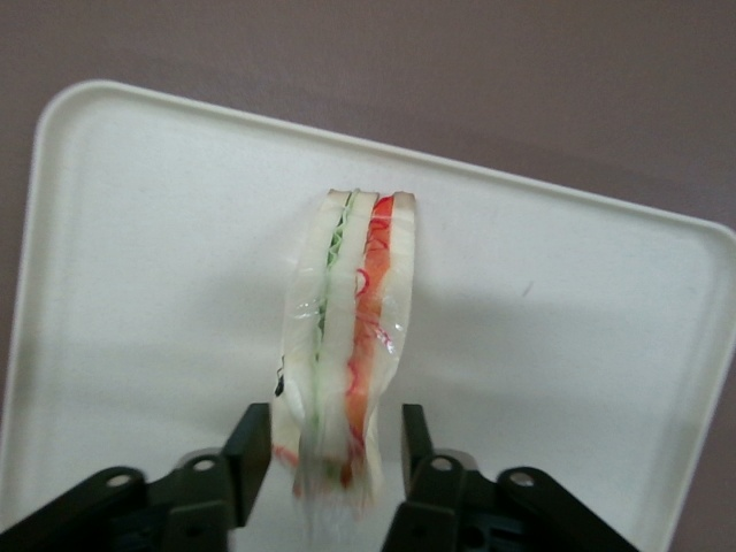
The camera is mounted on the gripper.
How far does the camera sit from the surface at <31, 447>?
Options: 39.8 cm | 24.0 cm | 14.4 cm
24.0 cm
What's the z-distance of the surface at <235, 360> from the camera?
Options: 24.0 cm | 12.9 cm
24.0 cm
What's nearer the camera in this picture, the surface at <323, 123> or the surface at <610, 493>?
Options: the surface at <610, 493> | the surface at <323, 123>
the surface at <323, 123>
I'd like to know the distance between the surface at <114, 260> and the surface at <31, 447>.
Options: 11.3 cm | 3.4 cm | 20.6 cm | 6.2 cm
11.3 cm
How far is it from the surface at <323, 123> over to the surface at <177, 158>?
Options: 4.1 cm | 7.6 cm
7.6 cm
